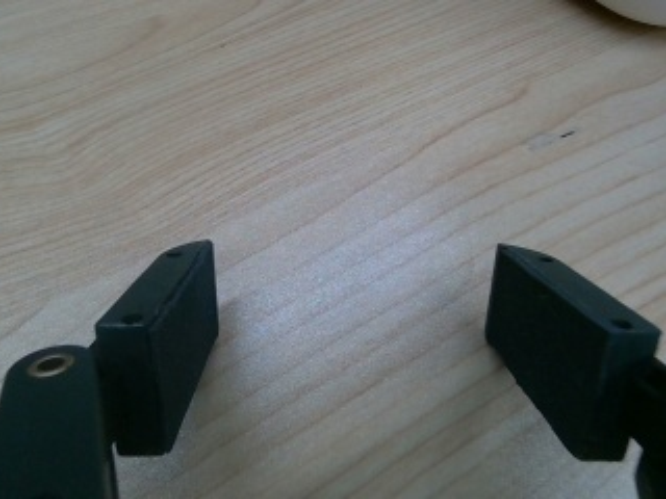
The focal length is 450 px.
[request] How far is the spot at x=15, y=59 from where the picture was taken?
[A] 14.7 cm [B] 7.6 cm [C] 3.9 cm [D] 28.4 cm
[reply] A
[request] What's the z-distance of the spot at x=279, y=383 from the camera?
[A] 19.7 cm [B] 10.1 cm [C] 75.4 cm [D] 38.6 cm
[reply] B
[request] How much further from the camera does the spot at x=615, y=63 appear to be than the spot at x=198, y=156?
[A] 1.9 cm [B] 2.9 cm
[reply] B
